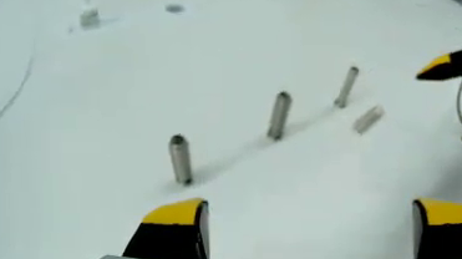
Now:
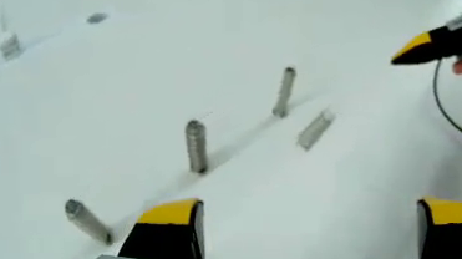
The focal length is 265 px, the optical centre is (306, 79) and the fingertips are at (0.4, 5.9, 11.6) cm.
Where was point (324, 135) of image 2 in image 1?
[374, 127]
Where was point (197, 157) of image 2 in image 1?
[278, 124]
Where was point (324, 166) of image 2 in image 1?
[372, 153]
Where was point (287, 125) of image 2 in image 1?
[345, 114]
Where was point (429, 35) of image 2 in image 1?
[449, 57]
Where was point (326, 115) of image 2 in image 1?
[377, 110]
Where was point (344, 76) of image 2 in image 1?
[391, 83]
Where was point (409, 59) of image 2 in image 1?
[430, 75]
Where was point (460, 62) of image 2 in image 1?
out of view
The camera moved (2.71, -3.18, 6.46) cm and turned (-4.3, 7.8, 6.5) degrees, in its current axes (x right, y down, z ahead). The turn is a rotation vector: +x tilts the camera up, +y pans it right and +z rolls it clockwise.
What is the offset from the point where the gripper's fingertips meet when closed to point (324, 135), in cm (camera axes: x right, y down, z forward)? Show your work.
Match in image 1: (374, 127)
Lens distortion: small
Without the rotation = (374, 127) rotated by (4.3, -7.8, -6.5) degrees = (340, 100)
Disparity in y = 100 - 135 = -35 px
Pixels from centre = 100 - 79 = 21 px
Depth = (focal length * move down - pixels from centre * move ahead) / disparity = (265 * (-3.18) - 21 * 6.46) / (-35) = (-842.7 - 135.66) / (-35) = -978.36 / (-35) = 28.0 cm
Right of the camera = (x - centre x) * depth / focal length = (324 - 306) * 28.0 / 265 = 1.9 cm
Down from the camera = (y - centre y) * depth / focal length = (135 - 79) * 28.0 / 265 = 5.9 cm
Offset = (right, down, depth) - fingertips = (1.9, 5.9, 28.0) - (0.4, 5.9, 11.6) = (1.5, 0.0, 16.4) cm
If I closed now, would that point be between the fingertips? no
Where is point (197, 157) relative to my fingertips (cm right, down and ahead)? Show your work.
Match in image 1: (278, 124)
Lens distortion: too large to triangulate
Estimated depth: about 19.1 cm
Right of the camera: about -8.7 cm
Down from the camera: about 6.2 cm
Offset = (right, down, depth) - fingertips = (-8.7, 6.2, 19.1) - (0.4, 5.9, 11.6) = (-9.1, 0.3, 7.5) cm
If I closed now, would that point be between the fingertips? no
